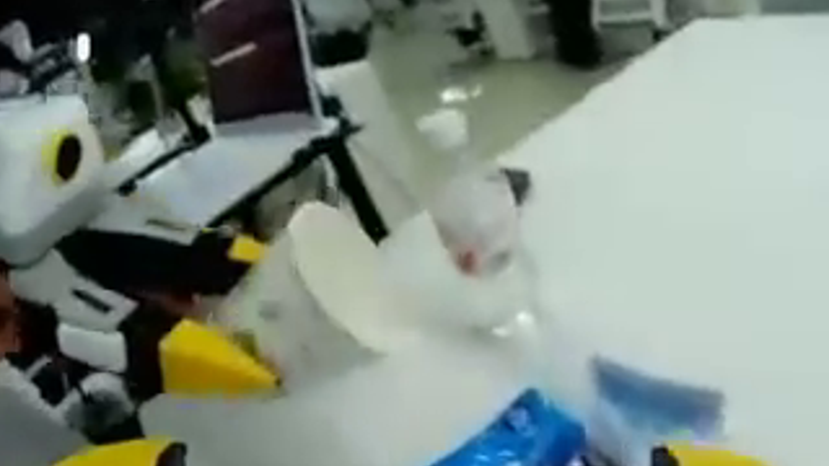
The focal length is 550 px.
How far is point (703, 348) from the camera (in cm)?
31.8
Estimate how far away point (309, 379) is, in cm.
21.3
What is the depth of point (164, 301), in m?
0.270
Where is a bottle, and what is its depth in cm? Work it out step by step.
Pixel: (477, 218)
Opposite edges: (439, 233), (515, 207)
Size in the image = √((515 − 439)² + (233 − 207)²) = 80 px
True size ≈ 5.7 cm
Distance from the camera = focal length × true size ÷ size in the image = 550 × 5.7 ÷ 80 = 39.2 cm
